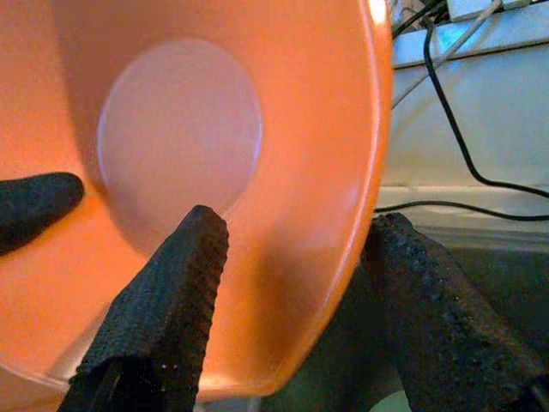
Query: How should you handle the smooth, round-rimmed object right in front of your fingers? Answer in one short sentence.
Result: Grip it gently but firmly by the rim so that its smooth surface doesn't slip.
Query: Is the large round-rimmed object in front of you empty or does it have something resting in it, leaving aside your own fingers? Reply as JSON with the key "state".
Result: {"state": "empty"}
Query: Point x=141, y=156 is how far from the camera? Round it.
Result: Point x=141, y=156 sits about 17cm away.
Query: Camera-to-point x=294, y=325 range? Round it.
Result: Looks like 10cm.
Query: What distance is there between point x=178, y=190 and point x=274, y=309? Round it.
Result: Just about 8cm.
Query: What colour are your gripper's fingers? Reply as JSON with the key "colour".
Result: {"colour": "black"}
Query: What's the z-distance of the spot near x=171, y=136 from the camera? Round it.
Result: Roughly 16cm.
